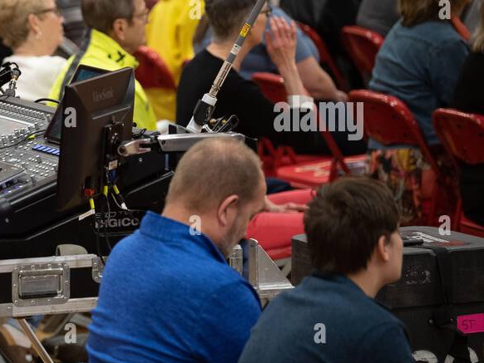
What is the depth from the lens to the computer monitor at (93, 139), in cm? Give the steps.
Opposite edges: (89, 78), (88, 204)
Physical size across the view ≈ 31.8 cm
Size in pixels = √((89 - 88)² + (204 - 78)²) = 126 px
Focal length ≈ 3060 px
Depth = focal length × physical size / size in pixels = 3060 × 31.8 / 126 = 772.3 cm
